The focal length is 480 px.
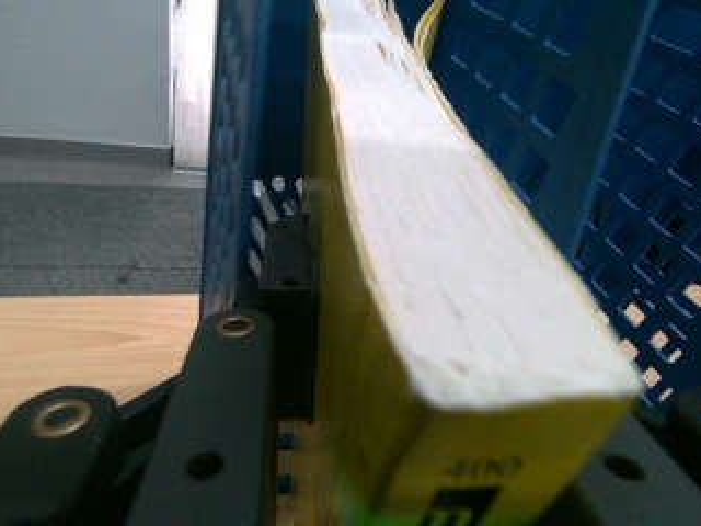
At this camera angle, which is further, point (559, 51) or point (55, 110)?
point (55, 110)

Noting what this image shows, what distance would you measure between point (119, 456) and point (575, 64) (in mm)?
129

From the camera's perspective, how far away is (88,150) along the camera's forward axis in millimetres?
1428

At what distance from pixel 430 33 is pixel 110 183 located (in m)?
1.467

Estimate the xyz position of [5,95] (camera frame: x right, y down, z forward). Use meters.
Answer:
(-0.984, -0.479, 1.283)

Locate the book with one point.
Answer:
[447,253]

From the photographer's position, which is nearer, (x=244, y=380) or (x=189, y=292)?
(x=244, y=380)

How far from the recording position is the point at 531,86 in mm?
138

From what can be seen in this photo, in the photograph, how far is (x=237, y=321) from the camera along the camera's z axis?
3.09 inches

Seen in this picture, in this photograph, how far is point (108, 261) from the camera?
1157 mm

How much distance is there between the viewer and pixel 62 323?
28.6 centimetres

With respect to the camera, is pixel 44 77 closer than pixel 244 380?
No

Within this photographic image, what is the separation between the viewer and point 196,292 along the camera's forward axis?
45.21 inches

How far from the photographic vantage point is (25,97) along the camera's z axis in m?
1.298

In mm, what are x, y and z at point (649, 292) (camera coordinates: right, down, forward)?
(115, 11, 190)

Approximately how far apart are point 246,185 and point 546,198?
7.9 cm

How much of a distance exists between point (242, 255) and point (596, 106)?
89 mm

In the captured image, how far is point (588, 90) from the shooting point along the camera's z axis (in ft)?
0.384
